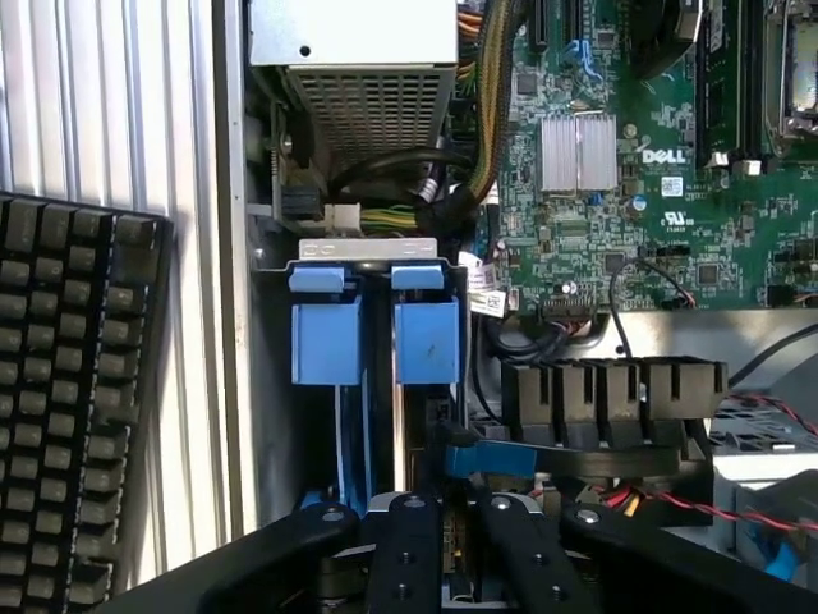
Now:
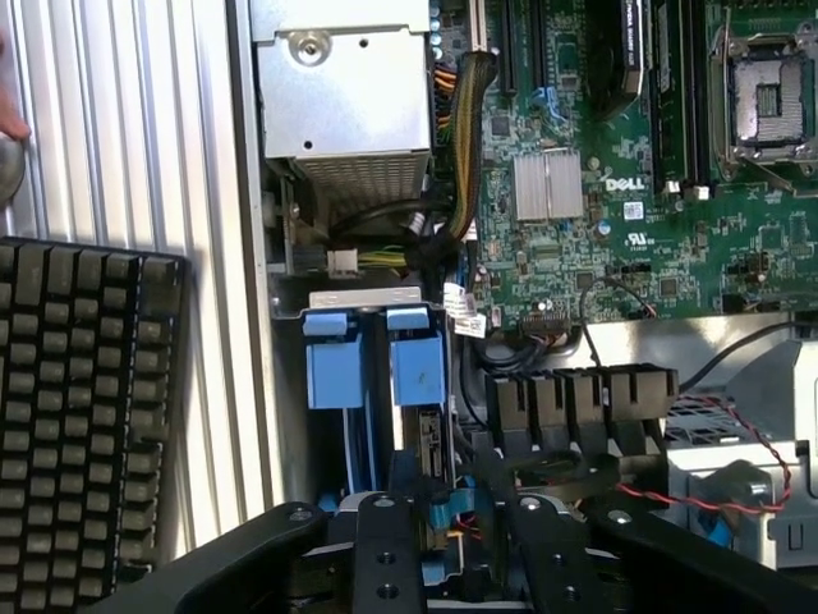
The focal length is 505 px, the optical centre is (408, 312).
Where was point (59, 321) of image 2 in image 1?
[18, 283]
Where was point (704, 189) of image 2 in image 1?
[756, 164]
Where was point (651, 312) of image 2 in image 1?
[689, 300]
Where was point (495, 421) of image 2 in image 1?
[512, 415]
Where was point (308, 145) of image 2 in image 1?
[305, 51]
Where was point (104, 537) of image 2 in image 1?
[58, 531]
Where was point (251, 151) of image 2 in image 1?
[232, 52]
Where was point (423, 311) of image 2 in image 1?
[437, 269]
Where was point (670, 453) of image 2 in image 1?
[716, 459]
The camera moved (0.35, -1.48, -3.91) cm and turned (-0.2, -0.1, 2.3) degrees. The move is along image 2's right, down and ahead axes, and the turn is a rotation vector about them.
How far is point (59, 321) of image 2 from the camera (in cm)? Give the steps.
Match in image 1: (18, 283)
Lens distortion: small
Corrected for the turn = (18, 283) rotated by (0.2, 0.1, -2.3) degrees = (18, 297)
Shift in x = 18 - 59 = -41 px
Pixels from centre = 18 - 408 = -390 px
Depth = (focal length × move right - pixels from centre × move ahead) / shift = (505 × 0.35 - (-390) × (-3.91)) / (-41) = (176.75 - 1524.9) / (-41) = -1348.15 / (-41) = 32.9 cm
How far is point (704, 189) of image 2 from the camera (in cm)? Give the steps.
Match in image 1: (756, 164)
Lens distortion: small
Corrected for the turn = (756, 164) rotated by (0.2, 0.1, -2.3) degrees = (751, 148)
Shift in x = 751 - 704 = 47 px
Pixels from centre = 751 - 408 = 343 px
Depth = (focal length × move right - pixels from centre × move ahead) / shift = (505 × 0.35 - 343 × (-3.91)) / 47 = (176.75 - (-1341.13)) / 47 = 1517.88 / 47 = 32.3 cm
